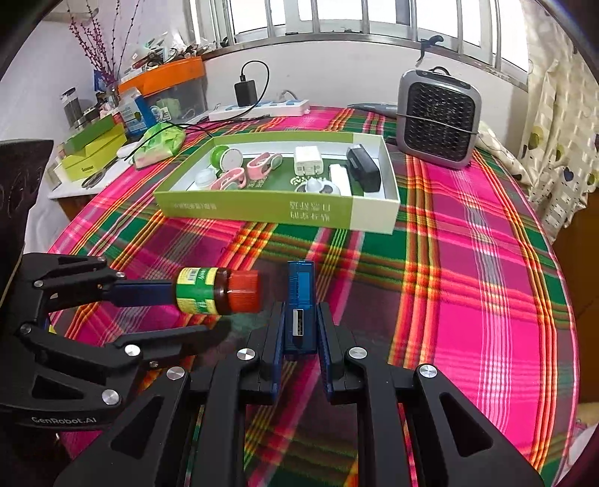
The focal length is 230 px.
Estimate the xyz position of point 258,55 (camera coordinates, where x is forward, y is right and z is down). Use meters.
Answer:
(0.503, -0.119, -0.595)

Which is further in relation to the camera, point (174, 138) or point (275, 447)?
point (174, 138)

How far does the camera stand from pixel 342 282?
6.23 inches

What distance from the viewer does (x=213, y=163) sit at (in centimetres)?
26.6

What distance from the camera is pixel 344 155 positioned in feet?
0.915

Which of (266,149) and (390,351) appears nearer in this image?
(390,351)

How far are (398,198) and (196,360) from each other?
0.184 meters

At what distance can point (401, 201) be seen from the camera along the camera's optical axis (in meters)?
0.215

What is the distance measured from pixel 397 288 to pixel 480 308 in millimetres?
72

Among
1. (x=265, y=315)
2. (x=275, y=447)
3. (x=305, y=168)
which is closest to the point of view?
(x=275, y=447)

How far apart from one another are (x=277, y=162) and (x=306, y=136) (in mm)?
54

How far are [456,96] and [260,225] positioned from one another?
0.934 feet

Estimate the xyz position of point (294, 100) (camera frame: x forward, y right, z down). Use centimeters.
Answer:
(45.9, -0.9, -35.5)

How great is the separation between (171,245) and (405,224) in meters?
0.220

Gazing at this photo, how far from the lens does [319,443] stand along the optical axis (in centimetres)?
9.0

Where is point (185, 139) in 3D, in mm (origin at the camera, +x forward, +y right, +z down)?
(421, -247, -246)

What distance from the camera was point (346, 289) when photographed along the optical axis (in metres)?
0.155

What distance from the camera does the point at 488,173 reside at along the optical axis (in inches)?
10.30

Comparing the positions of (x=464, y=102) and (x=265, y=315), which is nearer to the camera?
(x=265, y=315)

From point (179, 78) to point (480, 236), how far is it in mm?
771

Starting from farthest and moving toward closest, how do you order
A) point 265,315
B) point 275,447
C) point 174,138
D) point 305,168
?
point 174,138 > point 305,168 > point 265,315 > point 275,447

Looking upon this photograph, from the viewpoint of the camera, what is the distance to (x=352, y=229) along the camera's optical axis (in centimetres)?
19.0

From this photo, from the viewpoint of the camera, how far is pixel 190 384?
0.065 meters
